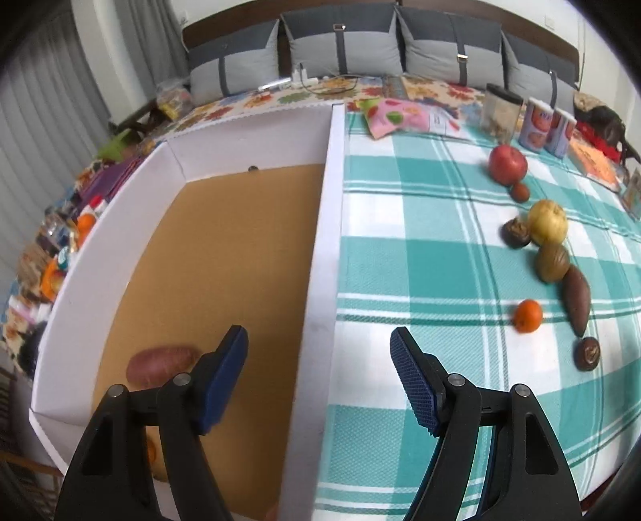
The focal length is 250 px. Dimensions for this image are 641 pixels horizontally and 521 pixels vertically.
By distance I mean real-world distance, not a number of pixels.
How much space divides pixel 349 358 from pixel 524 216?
310 millimetres

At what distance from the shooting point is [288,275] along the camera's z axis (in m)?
0.25

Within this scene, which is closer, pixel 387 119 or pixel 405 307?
pixel 405 307

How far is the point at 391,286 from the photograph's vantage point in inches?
9.15

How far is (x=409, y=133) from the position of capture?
39.5 cm

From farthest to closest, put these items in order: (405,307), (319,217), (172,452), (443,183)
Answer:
(443,183)
(405,307)
(319,217)
(172,452)

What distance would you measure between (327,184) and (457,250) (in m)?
0.17

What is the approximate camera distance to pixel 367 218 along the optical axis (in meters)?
0.29

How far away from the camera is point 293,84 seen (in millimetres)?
900

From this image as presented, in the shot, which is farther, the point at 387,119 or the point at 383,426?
the point at 387,119

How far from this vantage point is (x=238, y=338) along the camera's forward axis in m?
0.10

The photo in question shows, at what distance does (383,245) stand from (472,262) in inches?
4.07

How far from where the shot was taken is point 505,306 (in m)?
0.20

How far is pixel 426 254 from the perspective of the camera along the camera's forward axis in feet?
0.81

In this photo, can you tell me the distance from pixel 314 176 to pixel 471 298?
0.843ft

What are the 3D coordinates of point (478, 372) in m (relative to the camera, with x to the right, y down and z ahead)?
(0.142, 0.095, 0.170)

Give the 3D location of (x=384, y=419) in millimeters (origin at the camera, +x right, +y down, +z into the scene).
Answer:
(54, 124, 166)

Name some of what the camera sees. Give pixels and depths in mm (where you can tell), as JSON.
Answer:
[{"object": "cluttered side table", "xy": [59, 256]}, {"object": "orange", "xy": [150, 450]}, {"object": "white box", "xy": [320, 256], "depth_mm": 140}, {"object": "sweet potato", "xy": [162, 362], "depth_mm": 178}, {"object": "pink packet", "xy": [395, 118], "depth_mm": 366}]
